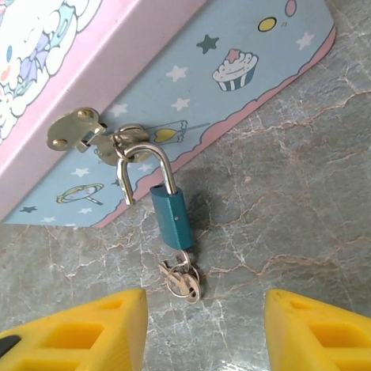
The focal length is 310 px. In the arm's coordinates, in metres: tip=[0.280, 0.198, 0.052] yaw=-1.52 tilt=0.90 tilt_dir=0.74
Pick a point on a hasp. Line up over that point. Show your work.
Hasp: at (77, 130)
Going straight down, the gripper lands at: (266, 290)
Offset right in the image ≈ -0.034 m
Offset up in the image ≈ 0.055 m
Image right, in the arm's axes = (cos(yaw), sin(yaw)) = (cos(-1.52), sin(-1.52)) = (0.051, -0.999)
Image up, in the arm's axes = (-sin(yaw), cos(yaw)) = (0.999, 0.051)
Move = offset right × image right + offset up × image up = -0.034 × (0.051, -0.999) + 0.055 × (0.999, 0.051) = (0.053, 0.037) m
Goal = tip + move = (0.280, 0.198) + (0.053, 0.037) = (0.333, 0.235) m
Distance to move = √(0.053² + 0.037²) = 0.065 m
Already lined up (within 0.02 m)? 0.065 ≥ 0.02, so no
